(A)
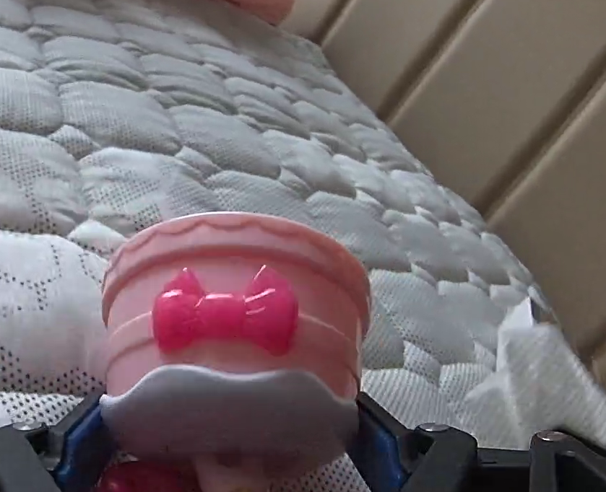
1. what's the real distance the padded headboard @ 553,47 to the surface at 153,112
16.4 inches.
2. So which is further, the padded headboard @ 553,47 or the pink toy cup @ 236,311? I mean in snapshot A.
The padded headboard.
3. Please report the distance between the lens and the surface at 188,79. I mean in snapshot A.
13.8 inches.
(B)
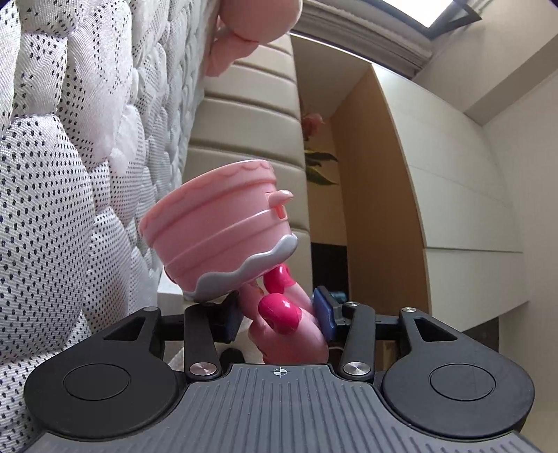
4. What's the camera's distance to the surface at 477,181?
46.9 inches.
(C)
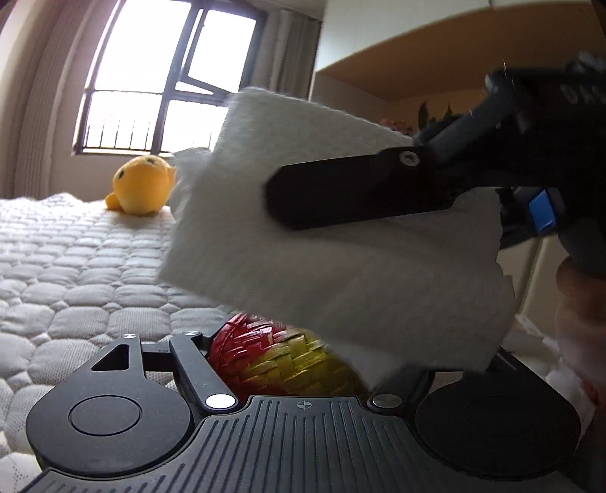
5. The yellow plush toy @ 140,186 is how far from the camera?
30.2 inches.
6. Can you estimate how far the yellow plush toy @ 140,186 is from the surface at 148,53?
66.5 inches.
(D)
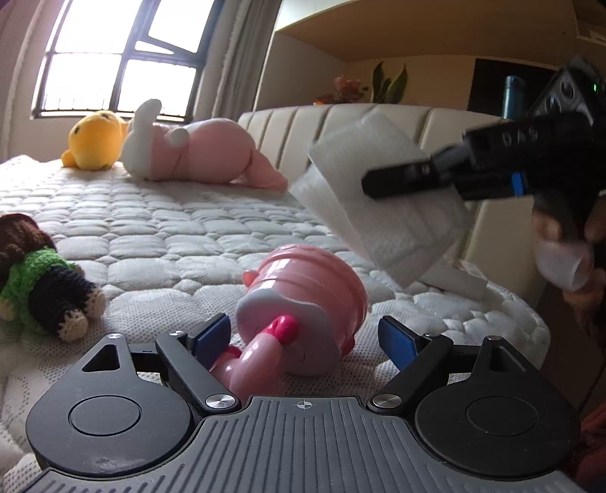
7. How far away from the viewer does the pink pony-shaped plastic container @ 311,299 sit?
5.0 inches.
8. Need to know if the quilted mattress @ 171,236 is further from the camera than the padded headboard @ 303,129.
Nope.
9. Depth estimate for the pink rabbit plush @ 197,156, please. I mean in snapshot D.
27.0 inches.
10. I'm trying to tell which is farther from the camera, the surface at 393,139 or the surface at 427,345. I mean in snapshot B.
The surface at 393,139.
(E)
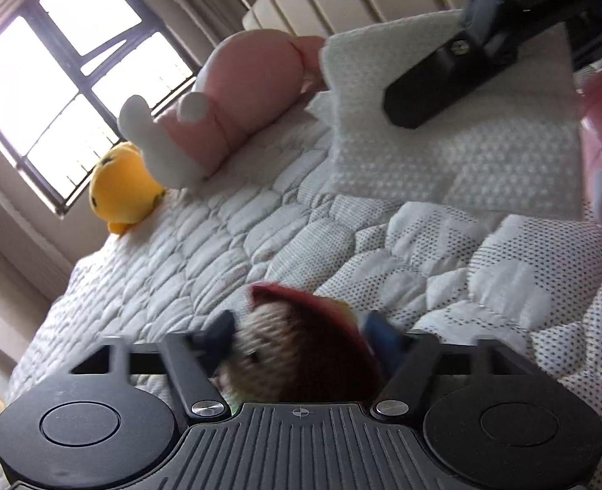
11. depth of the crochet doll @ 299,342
4.3 inches.
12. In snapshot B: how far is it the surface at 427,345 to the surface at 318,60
56.0 inches.
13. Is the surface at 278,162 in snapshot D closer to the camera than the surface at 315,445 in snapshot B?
Nope.
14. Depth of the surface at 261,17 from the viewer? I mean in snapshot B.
17.0 inches.
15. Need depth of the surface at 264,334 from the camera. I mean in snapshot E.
4.4 inches.
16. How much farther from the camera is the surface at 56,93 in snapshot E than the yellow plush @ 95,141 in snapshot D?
26.8 inches.
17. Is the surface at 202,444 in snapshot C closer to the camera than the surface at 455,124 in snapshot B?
Yep.
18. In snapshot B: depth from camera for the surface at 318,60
44.9 inches.
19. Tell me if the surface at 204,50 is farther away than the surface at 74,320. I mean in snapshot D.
Yep.
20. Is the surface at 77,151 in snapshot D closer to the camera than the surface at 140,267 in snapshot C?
Nope.
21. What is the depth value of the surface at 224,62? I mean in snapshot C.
72.1 inches.
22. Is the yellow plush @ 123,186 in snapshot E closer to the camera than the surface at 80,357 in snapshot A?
Nope.
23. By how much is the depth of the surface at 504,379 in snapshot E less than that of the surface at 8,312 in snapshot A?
3.1 inches.
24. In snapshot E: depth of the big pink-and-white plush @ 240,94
19.5 inches.
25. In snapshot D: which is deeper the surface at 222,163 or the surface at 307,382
The surface at 222,163.
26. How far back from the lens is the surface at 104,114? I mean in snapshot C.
60.4 inches.
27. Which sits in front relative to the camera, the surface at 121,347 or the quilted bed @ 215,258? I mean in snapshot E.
The surface at 121,347.
